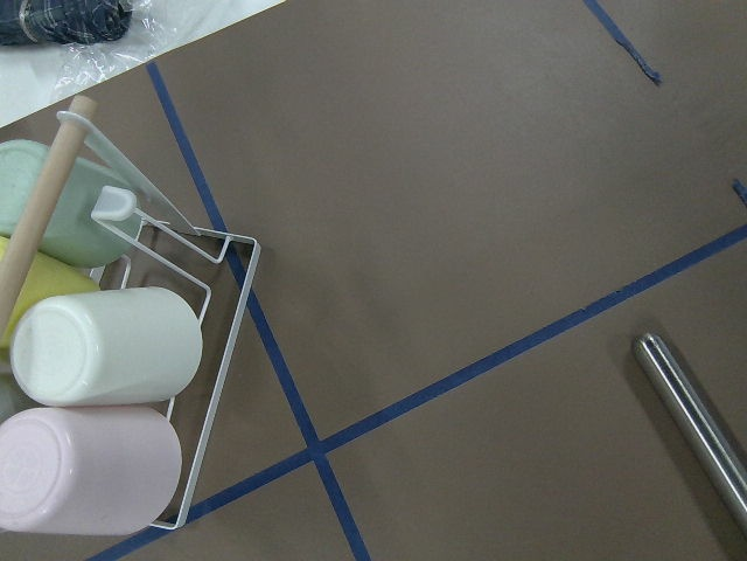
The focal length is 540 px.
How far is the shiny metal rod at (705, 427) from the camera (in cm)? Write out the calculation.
Real size: about 2.3 cm
Edge pixels: (687, 439), (716, 421)
Size in the image = sqrt((716 - 687)^2 + (439 - 421)^2) = 34 px
Depth = focal length * real size / size in the image = 540 * 2.3 / 34 = 36.5 cm
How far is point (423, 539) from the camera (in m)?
0.383
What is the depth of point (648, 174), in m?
0.450
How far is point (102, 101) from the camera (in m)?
0.509
